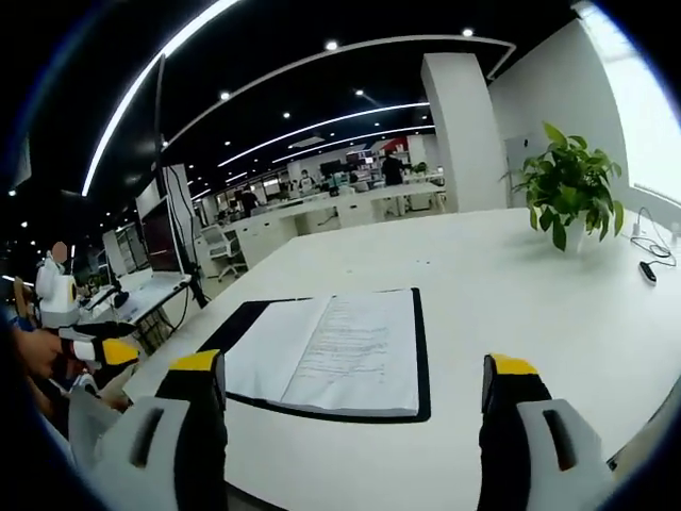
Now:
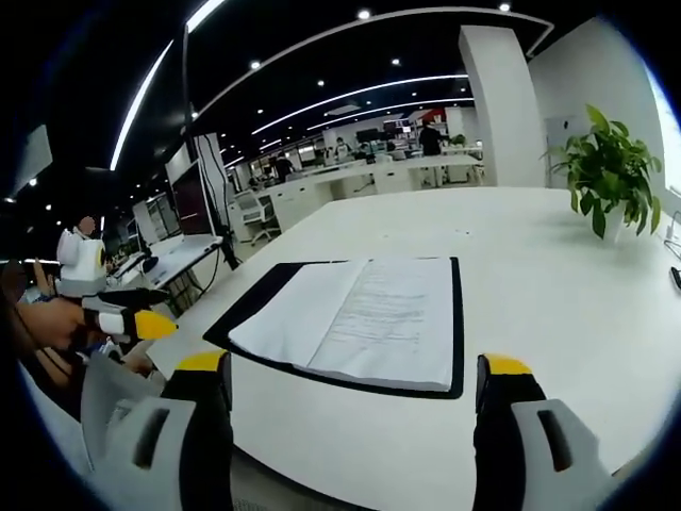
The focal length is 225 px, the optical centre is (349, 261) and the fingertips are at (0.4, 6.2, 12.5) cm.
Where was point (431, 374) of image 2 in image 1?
[398, 401]
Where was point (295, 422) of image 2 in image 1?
[273, 453]
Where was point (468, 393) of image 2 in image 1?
[437, 414]
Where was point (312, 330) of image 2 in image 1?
[282, 367]
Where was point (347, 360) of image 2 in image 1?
[317, 394]
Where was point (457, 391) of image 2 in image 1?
[424, 414]
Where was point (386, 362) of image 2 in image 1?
[354, 393]
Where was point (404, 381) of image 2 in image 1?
[373, 410]
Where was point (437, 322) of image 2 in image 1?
[401, 352]
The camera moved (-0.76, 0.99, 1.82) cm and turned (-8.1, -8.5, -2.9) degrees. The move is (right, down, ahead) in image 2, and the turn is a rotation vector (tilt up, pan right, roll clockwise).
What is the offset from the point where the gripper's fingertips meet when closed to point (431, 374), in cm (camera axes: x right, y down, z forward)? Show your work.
Match in image 1: (398, 401)
Lens distortion: too large to triangulate
Depth ≈ 22.1 cm
Right of the camera ≈ 9.4 cm
Down from the camera ≈ 12.8 cm
Offset = (right, down, depth) - fingertips = (9.4, 12.8, 22.1) - (0.4, 6.2, 12.5) = (9.0, 6.6, 9.6) cm
If I closed now, would that point be between the fingertips? no
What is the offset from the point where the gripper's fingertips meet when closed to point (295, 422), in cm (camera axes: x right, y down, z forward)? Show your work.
Match in image 1: (273, 453)
Lens distortion: too large to triangulate
Depth ≈ 21.3 cm
Right of the camera ≈ -6.5 cm
Down from the camera ≈ 19.2 cm
Offset = (right, down, depth) - fingertips = (-6.5, 19.2, 21.3) - (0.4, 6.2, 12.5) = (-6.9, 13.0, 8.8) cm
If I closed now, would that point be between the fingertips? no
